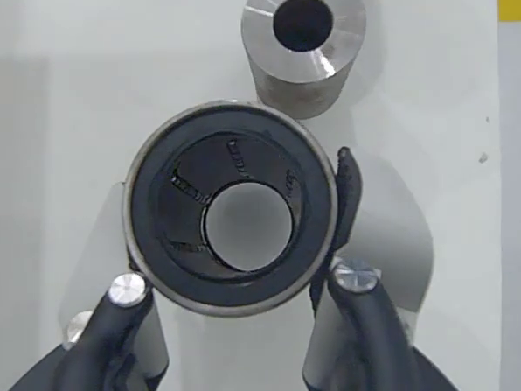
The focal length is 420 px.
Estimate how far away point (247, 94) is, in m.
0.17
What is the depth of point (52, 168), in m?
0.18
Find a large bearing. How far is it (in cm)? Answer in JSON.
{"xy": [219, 152], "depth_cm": 11.4}
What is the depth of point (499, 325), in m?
0.15
